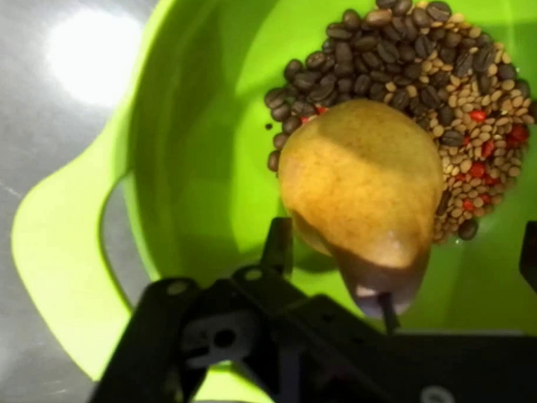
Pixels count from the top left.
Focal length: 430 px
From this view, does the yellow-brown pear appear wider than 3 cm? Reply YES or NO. YES
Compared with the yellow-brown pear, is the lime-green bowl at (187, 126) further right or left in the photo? left
